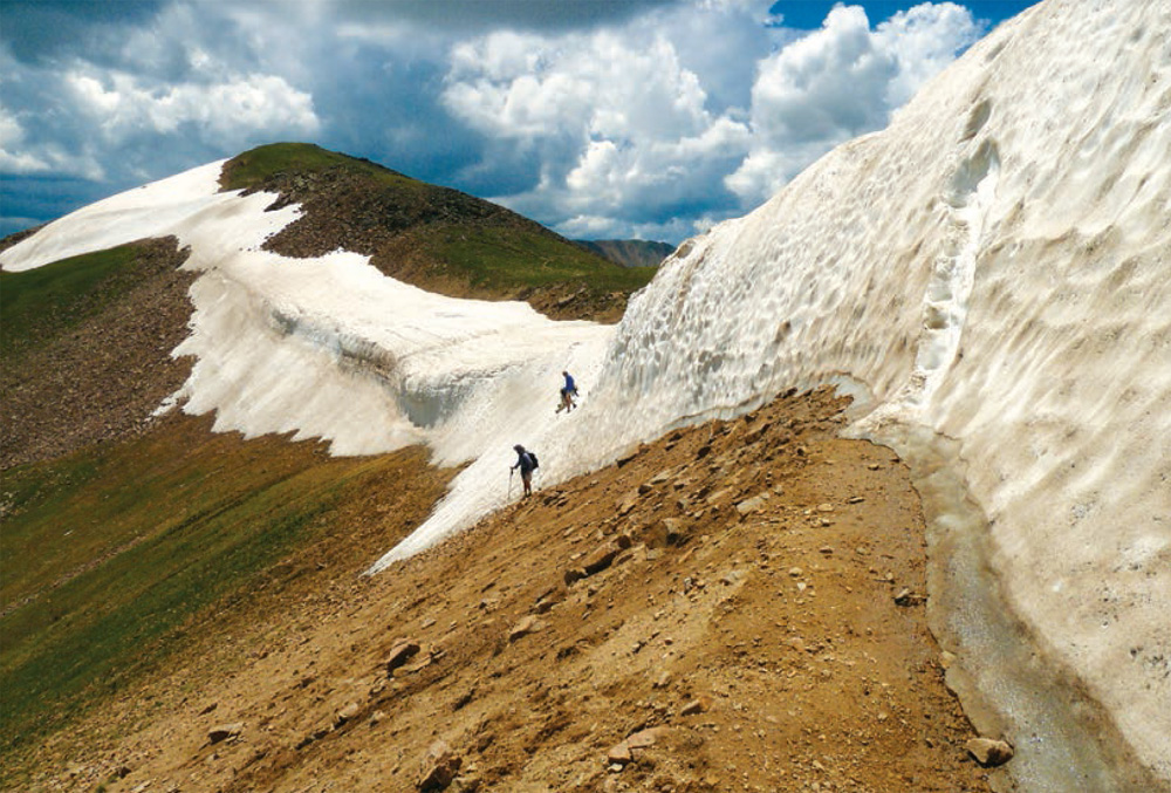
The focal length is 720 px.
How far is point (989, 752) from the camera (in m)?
5.11
